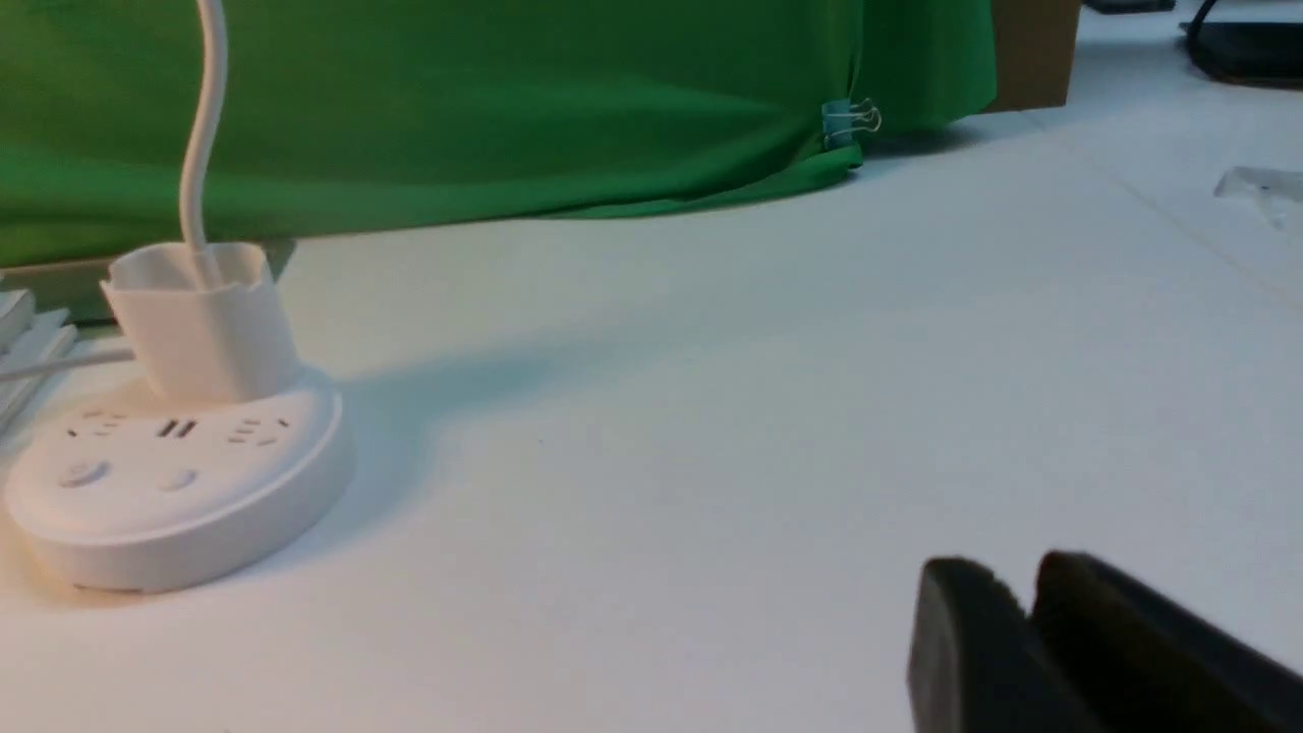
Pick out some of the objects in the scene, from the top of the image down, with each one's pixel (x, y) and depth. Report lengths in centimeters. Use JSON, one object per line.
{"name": "brown cardboard box", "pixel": [1034, 39], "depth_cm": 72.8}
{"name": "green cloth", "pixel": [340, 115], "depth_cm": 58.8}
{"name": "metal binder clip", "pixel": [843, 118], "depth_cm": 65.1}
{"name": "clear plastic piece", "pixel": [1279, 193], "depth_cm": 59.4}
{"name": "white power adapter", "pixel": [229, 447], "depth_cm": 37.6}
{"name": "white round power strip", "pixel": [136, 489], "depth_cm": 35.7}

